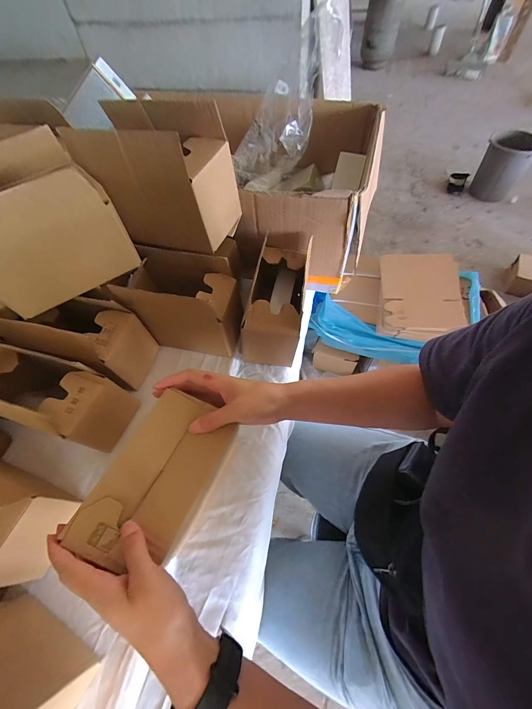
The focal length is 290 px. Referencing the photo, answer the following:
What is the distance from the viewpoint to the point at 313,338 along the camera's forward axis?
1.16m

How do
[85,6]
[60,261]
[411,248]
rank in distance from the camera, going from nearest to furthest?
[60,261]
[85,6]
[411,248]

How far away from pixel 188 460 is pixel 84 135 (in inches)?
15.87

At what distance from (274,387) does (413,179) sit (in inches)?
90.26

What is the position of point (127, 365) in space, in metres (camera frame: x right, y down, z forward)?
(-0.231, 0.018, 0.484)

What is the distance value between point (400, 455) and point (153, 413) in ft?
1.22

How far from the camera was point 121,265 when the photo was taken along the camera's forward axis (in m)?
0.44

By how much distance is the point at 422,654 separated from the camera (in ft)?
1.04

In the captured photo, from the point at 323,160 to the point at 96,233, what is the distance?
2.373 ft

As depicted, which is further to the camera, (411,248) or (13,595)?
(411,248)

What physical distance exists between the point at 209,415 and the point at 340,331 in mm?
664

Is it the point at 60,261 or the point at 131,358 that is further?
the point at 131,358

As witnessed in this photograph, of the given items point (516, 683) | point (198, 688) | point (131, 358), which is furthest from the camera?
point (131, 358)

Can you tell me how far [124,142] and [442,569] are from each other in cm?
52.2

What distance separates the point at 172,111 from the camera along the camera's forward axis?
36.9cm

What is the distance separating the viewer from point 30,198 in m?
0.30

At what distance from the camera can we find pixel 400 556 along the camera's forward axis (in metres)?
0.34

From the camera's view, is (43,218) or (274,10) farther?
(274,10)

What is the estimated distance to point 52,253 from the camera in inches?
14.60

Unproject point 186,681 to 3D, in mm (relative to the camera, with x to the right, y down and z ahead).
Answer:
(-58, 240, 212)

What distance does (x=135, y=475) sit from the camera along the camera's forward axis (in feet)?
0.99

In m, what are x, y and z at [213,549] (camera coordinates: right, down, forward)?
(-0.074, 0.272, 0.404)

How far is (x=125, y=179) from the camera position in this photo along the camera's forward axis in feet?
1.26
